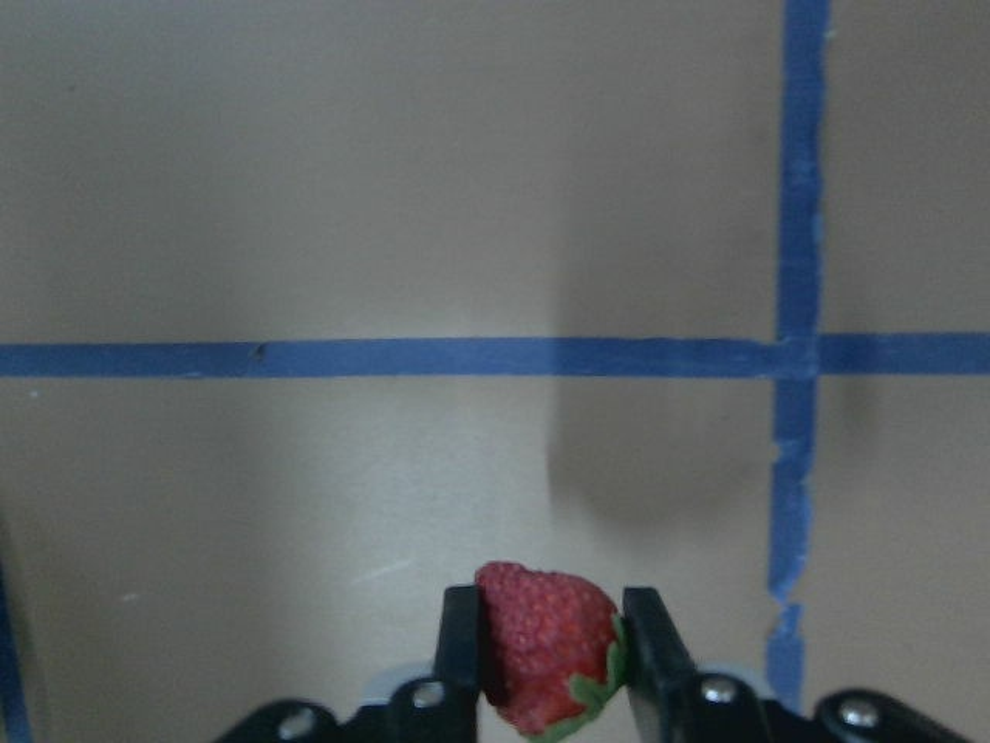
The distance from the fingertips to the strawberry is 2.9 cm.
